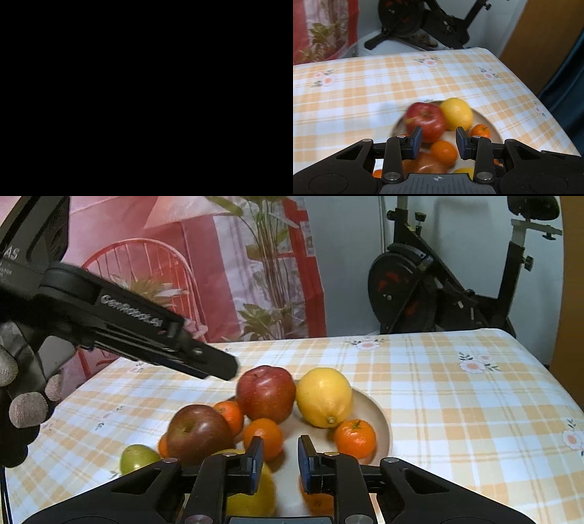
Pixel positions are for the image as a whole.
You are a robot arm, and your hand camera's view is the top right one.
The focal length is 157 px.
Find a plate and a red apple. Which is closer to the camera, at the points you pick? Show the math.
Plate: at (492, 129), depth ≈ 27.5 cm
Red apple: at (427, 118), depth ≈ 21.9 cm
Comparison: 21.9 < 27.5
Closer: red apple
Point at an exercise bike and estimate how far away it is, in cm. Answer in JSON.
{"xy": [420, 14], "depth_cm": 109.1}
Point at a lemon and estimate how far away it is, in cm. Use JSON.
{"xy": [457, 113], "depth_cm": 25.0}
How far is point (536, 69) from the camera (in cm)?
70.7
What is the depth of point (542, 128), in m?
0.34
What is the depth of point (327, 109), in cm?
24.4
